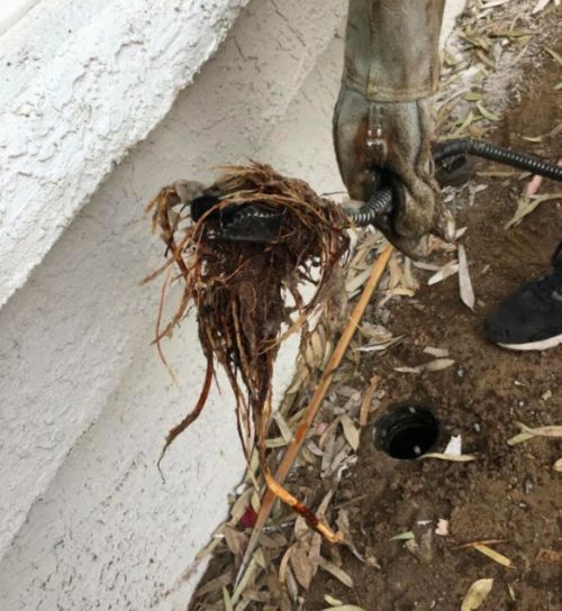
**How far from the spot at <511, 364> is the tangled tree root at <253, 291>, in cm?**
Approx. 58 cm

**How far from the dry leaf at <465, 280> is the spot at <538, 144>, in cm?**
Approx. 31 cm

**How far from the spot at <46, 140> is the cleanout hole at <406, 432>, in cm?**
Approx. 76 cm

